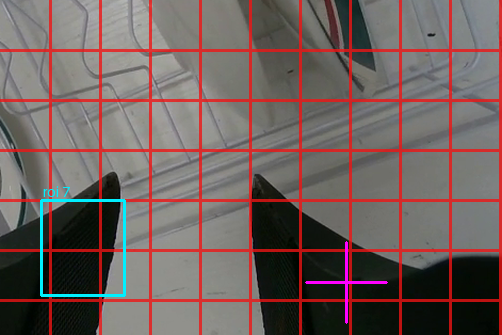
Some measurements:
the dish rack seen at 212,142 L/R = right
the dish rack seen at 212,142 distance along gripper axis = 12.4 centimetres
